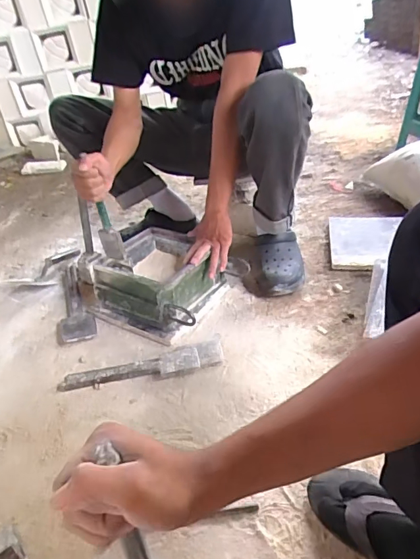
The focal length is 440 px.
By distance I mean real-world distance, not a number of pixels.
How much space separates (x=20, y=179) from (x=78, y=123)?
0.858m

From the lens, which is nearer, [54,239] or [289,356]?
[289,356]

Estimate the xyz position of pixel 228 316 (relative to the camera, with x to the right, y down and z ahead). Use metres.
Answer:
(0.044, 0.086, 1.023)

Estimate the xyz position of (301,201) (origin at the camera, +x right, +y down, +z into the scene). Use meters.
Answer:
(0.304, -0.260, 1.472)

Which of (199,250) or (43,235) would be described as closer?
(199,250)

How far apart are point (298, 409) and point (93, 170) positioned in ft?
2.152

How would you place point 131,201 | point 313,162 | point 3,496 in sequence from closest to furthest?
point 3,496, point 131,201, point 313,162

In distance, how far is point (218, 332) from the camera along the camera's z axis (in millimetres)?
975

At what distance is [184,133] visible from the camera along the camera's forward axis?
1.145 meters

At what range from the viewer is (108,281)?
990mm

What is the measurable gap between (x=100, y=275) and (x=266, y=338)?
1.302 feet

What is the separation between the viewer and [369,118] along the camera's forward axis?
229.7 centimetres

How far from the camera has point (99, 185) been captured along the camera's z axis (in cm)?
85.0

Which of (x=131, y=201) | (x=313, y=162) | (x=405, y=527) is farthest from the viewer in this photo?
(x=313, y=162)

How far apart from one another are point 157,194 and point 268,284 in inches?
16.00

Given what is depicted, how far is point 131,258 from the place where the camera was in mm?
1028

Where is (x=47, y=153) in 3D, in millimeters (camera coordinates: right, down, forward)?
(-739, -572, 1999)

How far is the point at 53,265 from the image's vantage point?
1.213 m

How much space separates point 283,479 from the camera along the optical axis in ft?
1.083

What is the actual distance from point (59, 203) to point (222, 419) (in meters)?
1.156

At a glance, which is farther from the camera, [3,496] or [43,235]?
[43,235]

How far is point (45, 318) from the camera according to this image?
41.22 inches

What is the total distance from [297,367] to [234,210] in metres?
0.526
